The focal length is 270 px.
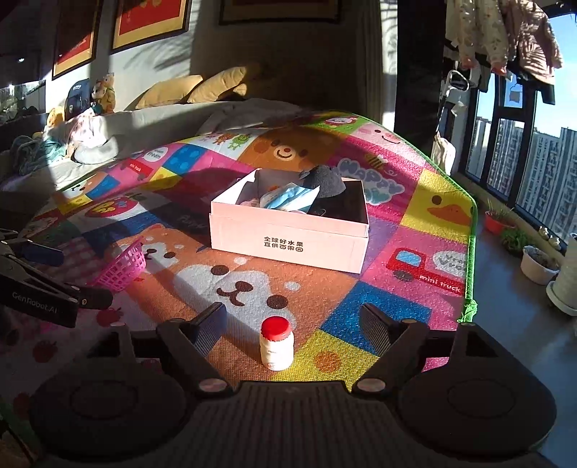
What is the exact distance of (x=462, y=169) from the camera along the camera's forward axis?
303.6 centimetres

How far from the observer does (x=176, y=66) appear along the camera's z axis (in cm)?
129.8

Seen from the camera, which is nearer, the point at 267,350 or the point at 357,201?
the point at 267,350

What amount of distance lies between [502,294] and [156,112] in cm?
220.7

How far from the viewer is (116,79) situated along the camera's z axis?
1344mm

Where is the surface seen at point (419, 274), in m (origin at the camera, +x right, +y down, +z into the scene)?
(0.172, 0.042, 0.335)

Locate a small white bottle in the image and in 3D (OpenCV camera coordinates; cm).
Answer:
(276, 344), at (-1.1, 7.2, 18.4)

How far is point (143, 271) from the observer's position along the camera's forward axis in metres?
0.298

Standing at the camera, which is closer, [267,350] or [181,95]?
[267,350]

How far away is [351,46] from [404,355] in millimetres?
1469

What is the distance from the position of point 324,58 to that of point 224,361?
4.684 ft

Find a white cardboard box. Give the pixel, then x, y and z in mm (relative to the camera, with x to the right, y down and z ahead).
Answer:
(289, 238), at (-4, -6, 320)

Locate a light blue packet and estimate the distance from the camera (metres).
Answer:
[289,196], 0.368 metres

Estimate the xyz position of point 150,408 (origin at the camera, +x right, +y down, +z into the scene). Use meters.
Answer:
(-0.029, 0.034, 0.042)

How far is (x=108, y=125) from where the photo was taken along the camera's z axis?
1299mm

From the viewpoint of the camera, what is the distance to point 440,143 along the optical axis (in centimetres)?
126.9

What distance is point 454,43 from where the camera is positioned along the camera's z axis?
1043 millimetres

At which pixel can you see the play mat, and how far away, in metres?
(415, 202), 0.498 metres

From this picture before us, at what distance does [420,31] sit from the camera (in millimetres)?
785

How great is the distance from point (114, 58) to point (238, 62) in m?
1.048

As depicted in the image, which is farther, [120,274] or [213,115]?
[213,115]

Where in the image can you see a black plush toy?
[325, 180]
